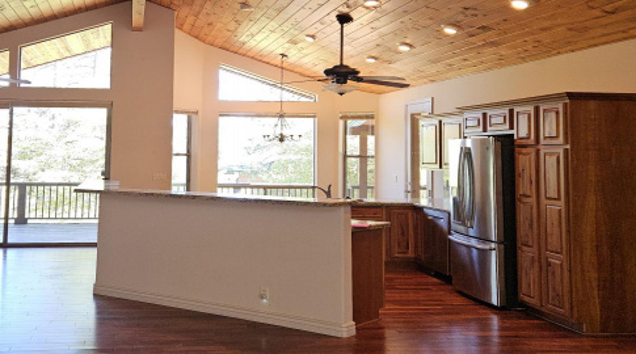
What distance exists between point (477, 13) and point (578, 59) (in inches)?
43.4

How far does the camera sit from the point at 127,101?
28.6ft

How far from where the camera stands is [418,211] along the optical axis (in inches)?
323

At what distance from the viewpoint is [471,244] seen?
21.1 ft

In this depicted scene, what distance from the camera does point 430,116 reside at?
334 inches

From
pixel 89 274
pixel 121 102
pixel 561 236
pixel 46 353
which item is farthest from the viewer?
pixel 121 102

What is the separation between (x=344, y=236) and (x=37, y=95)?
5.51m

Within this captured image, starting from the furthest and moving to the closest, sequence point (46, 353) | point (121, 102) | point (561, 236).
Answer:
point (121, 102) > point (561, 236) > point (46, 353)

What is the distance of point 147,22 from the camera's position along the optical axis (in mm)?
8674

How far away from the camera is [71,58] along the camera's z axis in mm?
8687

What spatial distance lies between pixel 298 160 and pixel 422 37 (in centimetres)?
402

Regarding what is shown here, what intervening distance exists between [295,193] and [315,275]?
16.9 feet

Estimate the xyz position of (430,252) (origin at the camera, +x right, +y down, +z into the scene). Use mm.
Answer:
(1246, 835, 7882)

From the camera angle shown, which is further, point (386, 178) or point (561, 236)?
point (386, 178)

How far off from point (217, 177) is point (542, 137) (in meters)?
5.35

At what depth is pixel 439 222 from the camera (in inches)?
298

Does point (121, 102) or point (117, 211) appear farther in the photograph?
point (121, 102)

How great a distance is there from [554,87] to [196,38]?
17.0 feet

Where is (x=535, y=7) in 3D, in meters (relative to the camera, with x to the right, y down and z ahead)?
(1.58, -1.25, 5.03)

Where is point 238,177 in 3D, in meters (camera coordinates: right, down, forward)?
(-1.21, 0.01, 9.95)

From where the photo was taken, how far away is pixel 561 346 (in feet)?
16.3

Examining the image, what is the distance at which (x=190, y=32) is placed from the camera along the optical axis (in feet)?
30.3

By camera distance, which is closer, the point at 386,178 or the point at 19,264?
the point at 19,264
